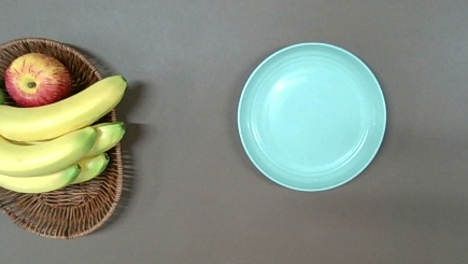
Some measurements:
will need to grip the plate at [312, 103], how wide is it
7.8 inches

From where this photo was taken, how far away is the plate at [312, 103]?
22.6 inches

